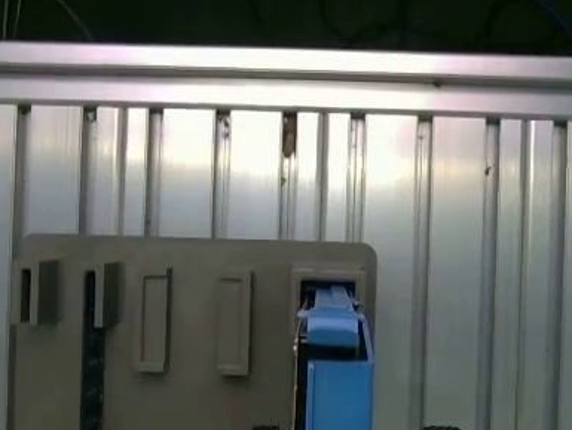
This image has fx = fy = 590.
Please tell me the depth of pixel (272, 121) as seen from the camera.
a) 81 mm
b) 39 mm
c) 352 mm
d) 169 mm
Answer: c) 352 mm
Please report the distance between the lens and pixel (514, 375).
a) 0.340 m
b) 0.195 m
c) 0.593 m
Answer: a) 0.340 m
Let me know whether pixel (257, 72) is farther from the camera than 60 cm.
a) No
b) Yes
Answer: a) No
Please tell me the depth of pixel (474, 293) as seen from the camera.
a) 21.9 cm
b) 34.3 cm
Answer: b) 34.3 cm
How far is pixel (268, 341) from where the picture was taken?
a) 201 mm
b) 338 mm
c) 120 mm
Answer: b) 338 mm
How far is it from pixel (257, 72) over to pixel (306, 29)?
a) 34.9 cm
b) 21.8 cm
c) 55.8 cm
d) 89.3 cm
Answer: d) 89.3 cm
